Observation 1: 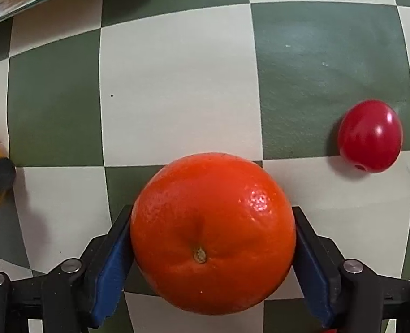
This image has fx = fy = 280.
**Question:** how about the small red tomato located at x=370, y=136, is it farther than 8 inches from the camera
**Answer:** Nope.

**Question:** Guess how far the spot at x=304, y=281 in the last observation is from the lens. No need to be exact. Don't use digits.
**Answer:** Three inches.

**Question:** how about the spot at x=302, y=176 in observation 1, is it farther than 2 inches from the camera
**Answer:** Yep.

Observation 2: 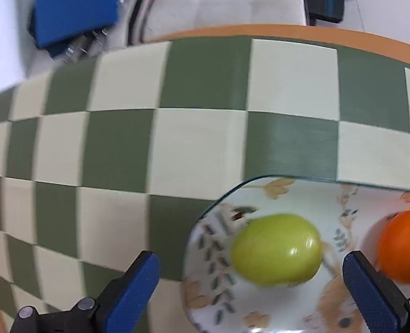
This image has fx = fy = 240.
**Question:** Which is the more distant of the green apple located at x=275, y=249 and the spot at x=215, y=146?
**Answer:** The spot at x=215, y=146.

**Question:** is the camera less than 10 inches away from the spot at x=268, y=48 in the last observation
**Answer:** Yep.

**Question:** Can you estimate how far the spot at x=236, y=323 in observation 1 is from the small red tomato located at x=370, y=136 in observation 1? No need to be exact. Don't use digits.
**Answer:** Four inches.

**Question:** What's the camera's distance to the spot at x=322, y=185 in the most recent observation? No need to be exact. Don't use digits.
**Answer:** Six inches.

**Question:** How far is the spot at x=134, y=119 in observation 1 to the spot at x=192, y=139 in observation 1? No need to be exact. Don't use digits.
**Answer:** One inch.

